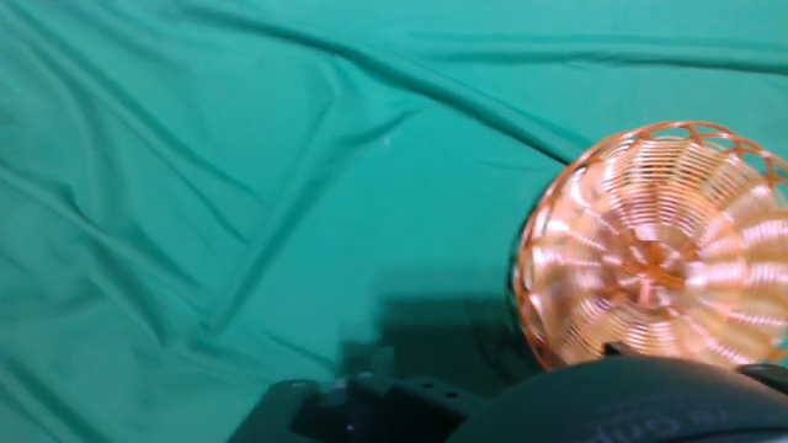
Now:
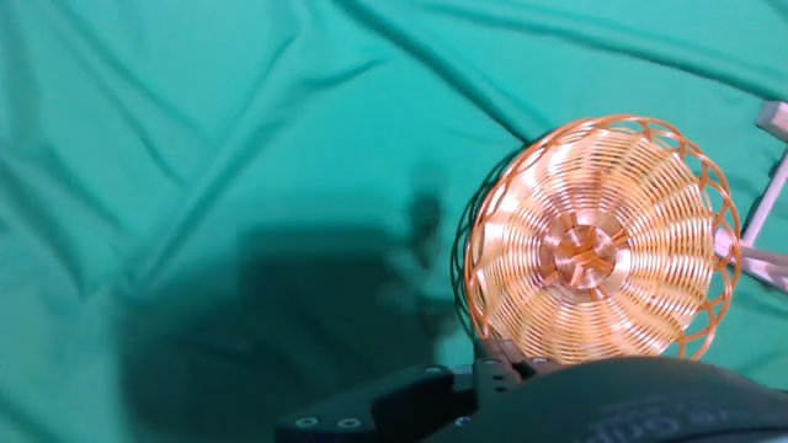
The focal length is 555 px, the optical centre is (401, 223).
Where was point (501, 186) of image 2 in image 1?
[544, 208]
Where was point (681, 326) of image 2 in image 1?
[770, 340]
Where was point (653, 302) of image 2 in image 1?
[735, 315]
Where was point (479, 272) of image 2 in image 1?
[534, 298]
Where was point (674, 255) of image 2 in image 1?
[752, 263]
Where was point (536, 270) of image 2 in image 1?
[599, 292]
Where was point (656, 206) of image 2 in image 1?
[724, 212]
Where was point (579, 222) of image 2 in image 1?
[640, 238]
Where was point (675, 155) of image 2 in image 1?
[733, 156]
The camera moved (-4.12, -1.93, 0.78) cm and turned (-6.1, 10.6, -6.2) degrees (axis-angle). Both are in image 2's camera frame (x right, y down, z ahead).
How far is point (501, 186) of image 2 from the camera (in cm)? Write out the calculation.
In image 1: (544, 208)
Lens distortion: small
Without the rotation = (544, 208) rotated by (6.1, -10.6, 6.2) degrees = (443, 160)
Shift in x = 443 - 501 = -58 px
Pixels from centre = 443 - 401 = 42 px
Depth = (focal length * move right - pixels from centre * move ahead) / shift = (555 * (-4.12) - 42 * 0.78) / (-58) = (-2286.6 - 32.76) / (-58) = -2319.36 / (-58) = 40.0 cm
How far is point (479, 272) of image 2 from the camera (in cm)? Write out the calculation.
In image 1: (534, 298)
Lens distortion: small
Without the rotation = (534, 298) rotated by (6.1, -10.6, 6.2) degrees = (423, 245)
Shift in x = 423 - 479 = -56 px
Pixels from centre = 423 - 401 = 22 px
Depth = (focal length * move right - pixels from centre * move ahead) / shift = (555 * (-4.12) - 22 * 0.78) / (-56) = (-2286.6 - 17.16) / (-56) = -2303.76 / (-56) = 41.1 cm
